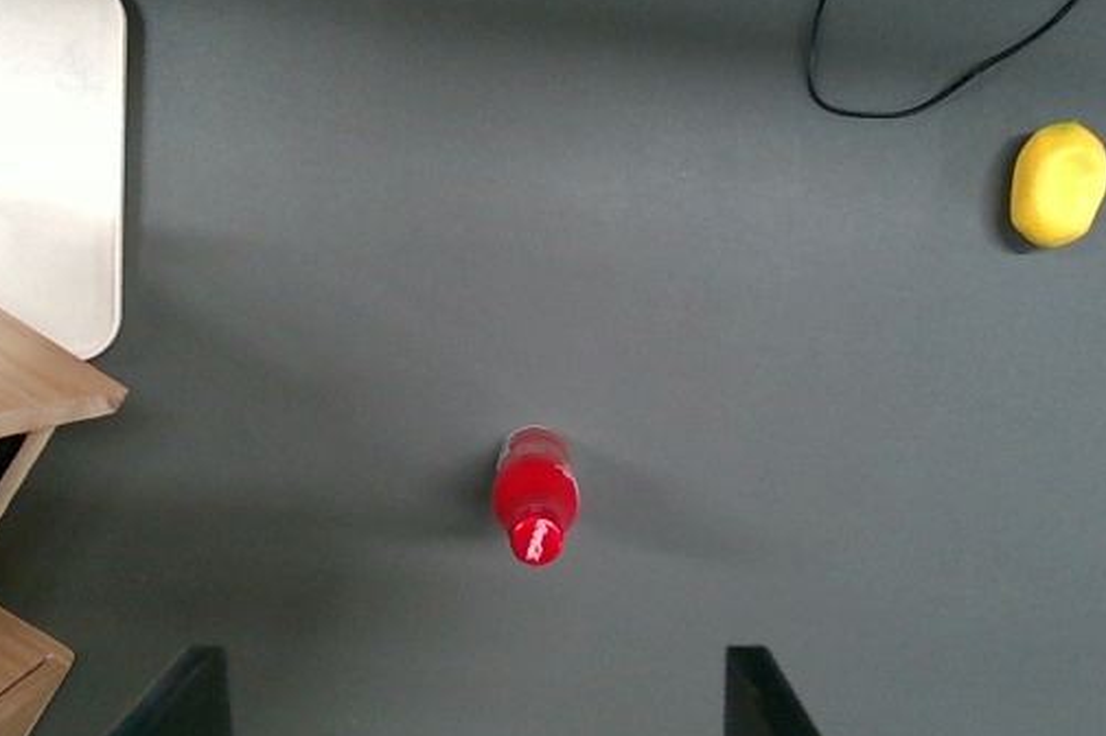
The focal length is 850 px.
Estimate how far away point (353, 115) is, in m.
0.587
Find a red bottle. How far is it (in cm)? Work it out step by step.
Pixel: (537, 491)
Edge pixels: (493, 496), (579, 496)
Span in the image = 579 - 493 = 86 px
True span: about 5.0 cm
Depth = focal length * true span / span in the image = 850 * 5.0 / 86 = 49.4 cm
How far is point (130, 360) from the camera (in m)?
0.607
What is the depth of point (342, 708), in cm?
64.0
